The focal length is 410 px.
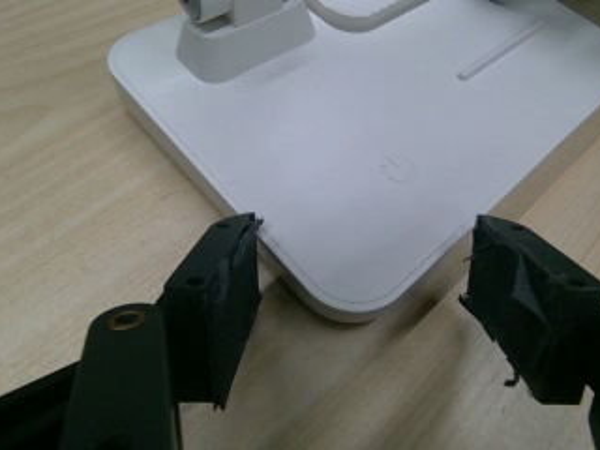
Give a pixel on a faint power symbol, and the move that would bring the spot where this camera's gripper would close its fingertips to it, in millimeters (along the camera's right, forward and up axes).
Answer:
[396, 167], offset (8, -1, 23)

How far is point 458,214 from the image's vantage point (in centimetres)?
10.2

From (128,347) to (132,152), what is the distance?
0.094 m

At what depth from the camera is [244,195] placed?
0.365ft

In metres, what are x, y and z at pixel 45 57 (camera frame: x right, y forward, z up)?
(-0.095, 0.160, 0.063)

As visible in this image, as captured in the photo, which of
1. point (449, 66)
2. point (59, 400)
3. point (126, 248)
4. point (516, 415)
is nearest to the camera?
point (59, 400)

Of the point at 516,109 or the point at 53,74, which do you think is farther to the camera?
the point at 53,74

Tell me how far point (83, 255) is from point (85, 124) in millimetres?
51

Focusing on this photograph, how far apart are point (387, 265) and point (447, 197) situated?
2.6 cm

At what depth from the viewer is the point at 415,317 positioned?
0.106m

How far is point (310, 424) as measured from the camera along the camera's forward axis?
0.305ft

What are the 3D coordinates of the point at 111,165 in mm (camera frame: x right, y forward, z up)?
(-59, 133, 19)

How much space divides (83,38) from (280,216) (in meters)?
0.122

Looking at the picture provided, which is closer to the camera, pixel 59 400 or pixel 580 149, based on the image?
pixel 59 400

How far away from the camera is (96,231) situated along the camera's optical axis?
4.73 inches

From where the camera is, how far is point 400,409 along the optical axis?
9.4 centimetres

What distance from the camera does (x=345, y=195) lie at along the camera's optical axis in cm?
11.2

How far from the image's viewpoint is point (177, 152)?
0.125 m
